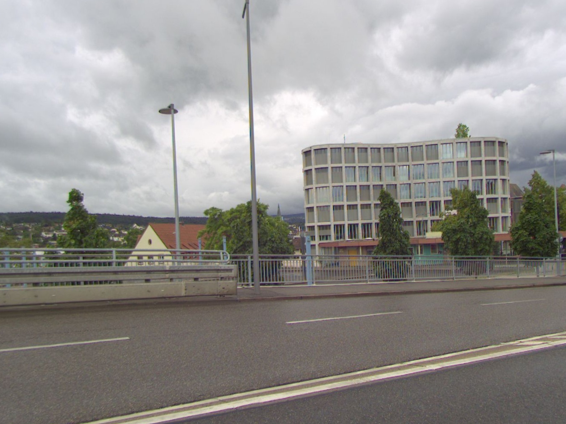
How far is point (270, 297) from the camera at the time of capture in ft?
38.3

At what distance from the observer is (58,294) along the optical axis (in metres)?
9.36

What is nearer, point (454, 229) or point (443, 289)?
point (443, 289)

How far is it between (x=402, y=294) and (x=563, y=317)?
15.4 ft

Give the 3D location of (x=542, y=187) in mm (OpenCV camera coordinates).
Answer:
(34572, -3134, 59689)

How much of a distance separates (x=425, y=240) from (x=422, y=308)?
145 ft

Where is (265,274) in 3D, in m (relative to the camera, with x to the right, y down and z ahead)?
(-0.59, 2.06, 15.03)

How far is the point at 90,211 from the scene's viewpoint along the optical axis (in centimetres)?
1274

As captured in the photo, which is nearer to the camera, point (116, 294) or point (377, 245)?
point (116, 294)

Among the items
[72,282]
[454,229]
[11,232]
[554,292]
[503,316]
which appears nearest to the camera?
[503,316]

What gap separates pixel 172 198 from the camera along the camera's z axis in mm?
14570

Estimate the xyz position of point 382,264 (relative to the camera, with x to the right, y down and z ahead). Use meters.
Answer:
(4.20, 2.12, 18.61)

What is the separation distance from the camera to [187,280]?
35.5 ft

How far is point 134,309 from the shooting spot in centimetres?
997

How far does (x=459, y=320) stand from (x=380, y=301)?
301 cm

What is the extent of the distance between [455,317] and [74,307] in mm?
7903

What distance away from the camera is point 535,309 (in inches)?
383

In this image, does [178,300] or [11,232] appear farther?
[11,232]

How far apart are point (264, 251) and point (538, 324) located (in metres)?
8.36

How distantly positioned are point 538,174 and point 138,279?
208 feet

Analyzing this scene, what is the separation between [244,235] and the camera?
1506 cm

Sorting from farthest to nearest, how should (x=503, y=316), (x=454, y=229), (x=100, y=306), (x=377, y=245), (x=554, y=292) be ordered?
1. (x=454, y=229)
2. (x=377, y=245)
3. (x=554, y=292)
4. (x=100, y=306)
5. (x=503, y=316)

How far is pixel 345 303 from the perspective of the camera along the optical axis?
10.9 meters
